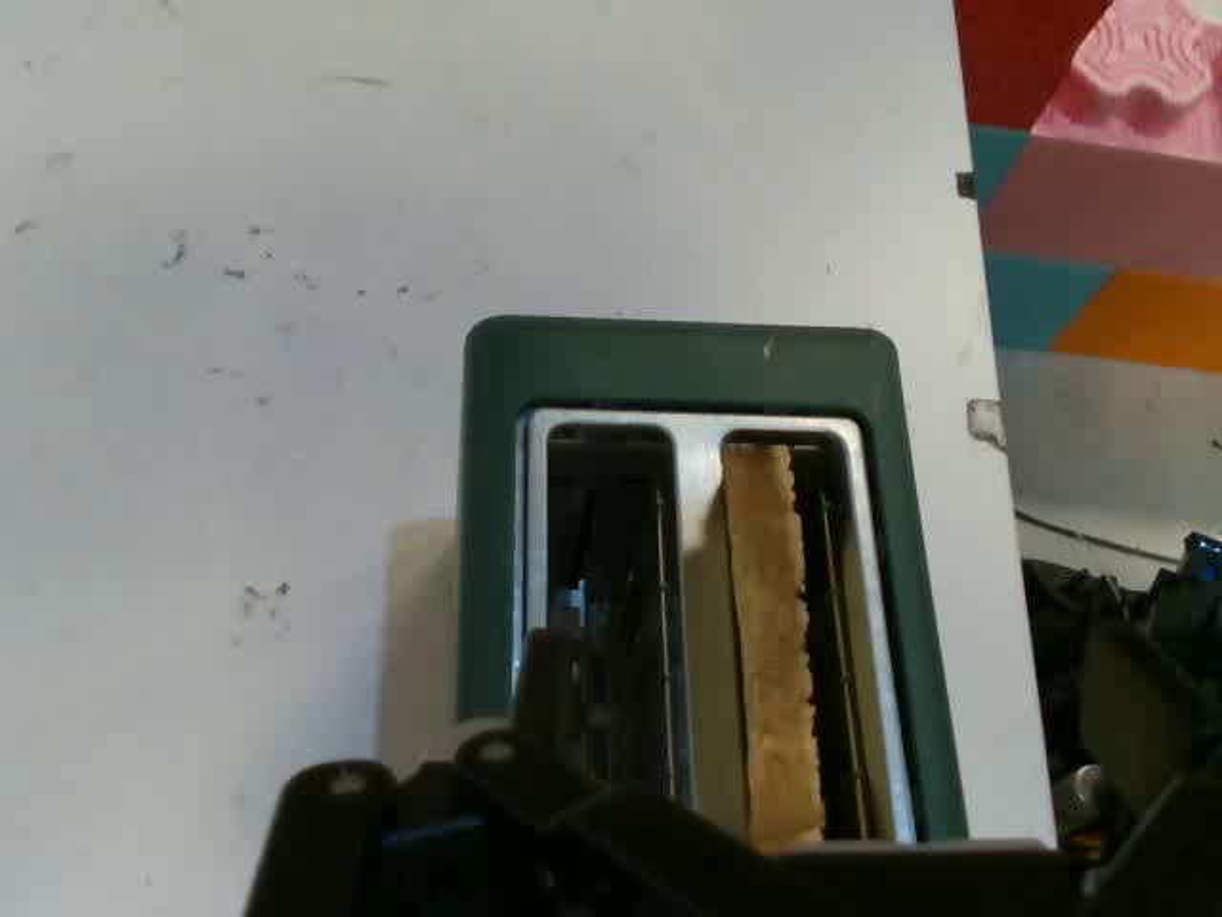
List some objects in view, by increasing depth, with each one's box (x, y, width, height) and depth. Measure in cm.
bread slice: [722, 443, 103, 409]; 24.7 cm
pink patterned object: [1033, 0, 189, 162]; 92.1 cm

